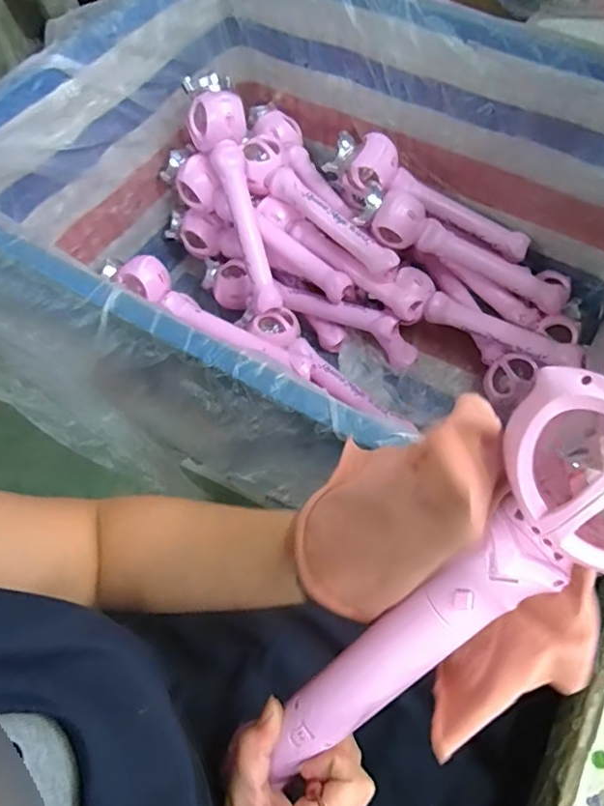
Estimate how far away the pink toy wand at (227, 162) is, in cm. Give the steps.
Edge pixels: (207, 73), (255, 313)
True size ≈ 38.5 cm
Size in the image = √((255 - 207)² + (313 - 73)²) = 245 px
Focal length ≈ 540 px
Distance from the camera = focal length · true size / size in the image = 540 · 38.5 / 245 = 84.9 cm
